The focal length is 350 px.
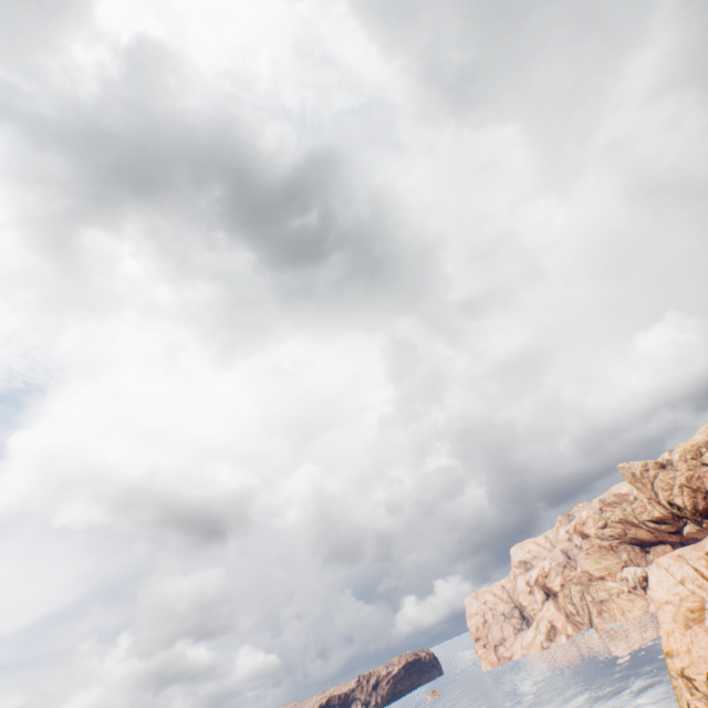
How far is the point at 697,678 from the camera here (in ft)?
180

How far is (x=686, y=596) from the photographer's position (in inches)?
2313

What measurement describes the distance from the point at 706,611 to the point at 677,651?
850 centimetres

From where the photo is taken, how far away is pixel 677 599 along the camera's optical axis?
60219mm

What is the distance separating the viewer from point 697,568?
57.2 m

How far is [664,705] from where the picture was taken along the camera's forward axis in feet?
210

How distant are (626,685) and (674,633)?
34910mm

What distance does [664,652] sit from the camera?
194 ft

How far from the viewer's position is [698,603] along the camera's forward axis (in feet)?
186

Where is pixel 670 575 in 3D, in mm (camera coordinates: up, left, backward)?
(-38964, -55677, -62188)

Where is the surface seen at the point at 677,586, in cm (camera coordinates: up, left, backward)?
(-3988, -5542, -6062)

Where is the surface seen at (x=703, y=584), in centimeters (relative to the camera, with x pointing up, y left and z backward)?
(-3696, -5592, -5672)

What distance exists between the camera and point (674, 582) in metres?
61.2

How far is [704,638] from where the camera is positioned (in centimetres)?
5541

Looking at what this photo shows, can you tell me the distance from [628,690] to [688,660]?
31.0 meters
